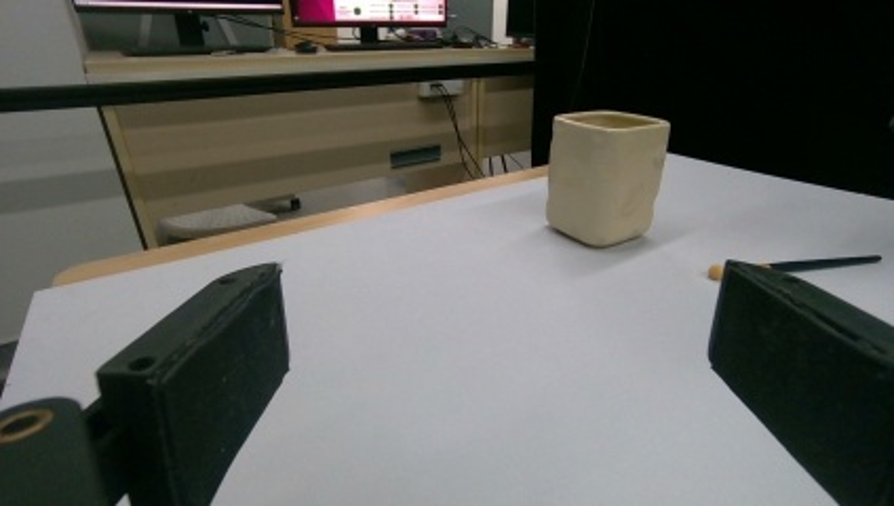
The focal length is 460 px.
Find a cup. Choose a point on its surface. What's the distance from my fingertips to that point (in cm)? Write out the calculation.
Where the fingertips would meet: pixel (486, 283), depth ≈ 11.4 cm
Cup: pixel (610, 144), depth ≈ 37.1 cm
Ahead = object depth - fingertip depth = 37.1 - 11.4 = 25.7 cm
Right of the fingertips ≈ 12.2 cm
Down from the fingertips ≈ -9.6 cm
Distance = √(ahead² + right² + down²) = √(25.7² + 12.2² + (-9.6)²) = 30.0 cm
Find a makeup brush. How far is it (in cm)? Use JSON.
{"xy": [808, 266], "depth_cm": 37.8}
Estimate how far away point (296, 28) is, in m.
1.75
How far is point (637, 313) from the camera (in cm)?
32.3
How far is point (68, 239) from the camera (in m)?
1.17
